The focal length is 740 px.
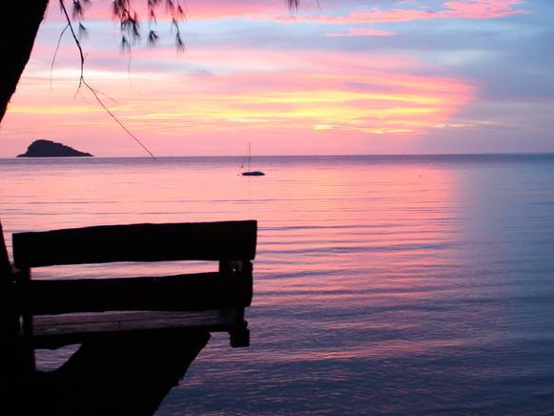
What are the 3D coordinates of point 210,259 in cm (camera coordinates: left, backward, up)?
(31, -346, -24)

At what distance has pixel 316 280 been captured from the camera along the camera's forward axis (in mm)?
13501

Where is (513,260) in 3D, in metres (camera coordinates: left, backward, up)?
(-5.09, -16.70, -1.11)

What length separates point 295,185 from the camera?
5718cm

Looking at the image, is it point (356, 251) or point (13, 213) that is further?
point (13, 213)

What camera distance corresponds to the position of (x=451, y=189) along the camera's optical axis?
162 ft

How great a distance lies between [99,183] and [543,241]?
1766 inches

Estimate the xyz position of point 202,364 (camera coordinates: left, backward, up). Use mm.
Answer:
(836, -8329, -1738)

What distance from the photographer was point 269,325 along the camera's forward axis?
32.8ft

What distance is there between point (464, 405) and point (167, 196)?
3481cm

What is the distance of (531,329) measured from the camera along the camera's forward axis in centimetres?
1005

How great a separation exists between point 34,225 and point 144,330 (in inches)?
875

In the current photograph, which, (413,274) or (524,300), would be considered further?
(413,274)

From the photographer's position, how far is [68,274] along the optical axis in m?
14.0

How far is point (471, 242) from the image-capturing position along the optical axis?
19.8 metres

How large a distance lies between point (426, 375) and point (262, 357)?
1810 millimetres

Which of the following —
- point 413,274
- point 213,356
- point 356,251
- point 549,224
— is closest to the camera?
point 213,356

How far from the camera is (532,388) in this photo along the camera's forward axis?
24.8 ft

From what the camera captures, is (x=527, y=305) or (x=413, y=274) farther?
(x=413, y=274)

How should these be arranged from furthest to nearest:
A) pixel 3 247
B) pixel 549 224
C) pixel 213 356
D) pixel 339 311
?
pixel 549 224 → pixel 339 311 → pixel 213 356 → pixel 3 247

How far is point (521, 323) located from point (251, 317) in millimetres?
3624

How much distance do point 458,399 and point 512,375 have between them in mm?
1098

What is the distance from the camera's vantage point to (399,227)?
23.9 meters
